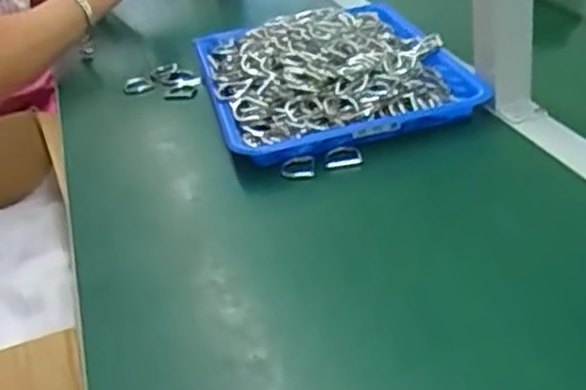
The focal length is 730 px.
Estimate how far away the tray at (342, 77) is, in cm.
78.7
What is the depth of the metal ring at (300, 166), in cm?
64.5
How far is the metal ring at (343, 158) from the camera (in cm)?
65.1
